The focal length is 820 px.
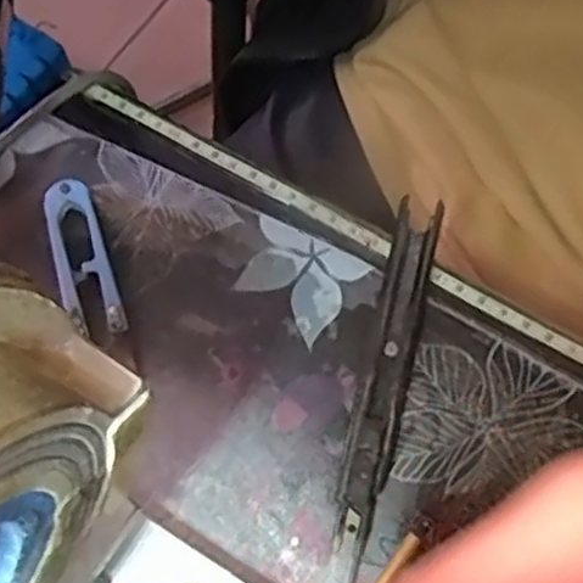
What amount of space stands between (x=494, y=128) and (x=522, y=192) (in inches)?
1.56

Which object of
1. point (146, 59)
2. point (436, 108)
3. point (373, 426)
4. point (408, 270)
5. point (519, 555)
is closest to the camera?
point (519, 555)

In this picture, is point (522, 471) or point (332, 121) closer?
point (522, 471)

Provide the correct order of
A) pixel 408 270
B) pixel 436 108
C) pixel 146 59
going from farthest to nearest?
pixel 146 59 > pixel 436 108 > pixel 408 270

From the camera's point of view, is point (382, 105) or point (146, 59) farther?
point (146, 59)

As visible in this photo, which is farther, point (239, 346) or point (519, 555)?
point (239, 346)

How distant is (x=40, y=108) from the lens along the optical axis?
0.351 metres

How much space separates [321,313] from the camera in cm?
32.8

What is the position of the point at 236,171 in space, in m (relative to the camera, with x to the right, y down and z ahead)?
(-0.024, -0.052, 0.357)

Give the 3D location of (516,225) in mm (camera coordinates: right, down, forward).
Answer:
(123, -36, 448)

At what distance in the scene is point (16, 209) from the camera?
13.60 inches

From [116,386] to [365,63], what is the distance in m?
0.371

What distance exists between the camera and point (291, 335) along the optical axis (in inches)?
12.79

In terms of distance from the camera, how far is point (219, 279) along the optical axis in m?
0.334

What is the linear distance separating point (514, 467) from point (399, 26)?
28.7cm

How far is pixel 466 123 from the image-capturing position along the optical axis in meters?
0.461

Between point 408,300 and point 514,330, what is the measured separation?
4.3 centimetres

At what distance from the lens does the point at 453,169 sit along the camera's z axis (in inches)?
18.18

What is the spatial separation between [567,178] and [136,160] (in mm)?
225

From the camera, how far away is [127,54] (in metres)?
1.203

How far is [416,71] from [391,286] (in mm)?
196

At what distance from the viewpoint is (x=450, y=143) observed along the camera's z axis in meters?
0.465

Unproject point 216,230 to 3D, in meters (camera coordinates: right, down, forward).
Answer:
(-0.032, -0.025, 0.343)
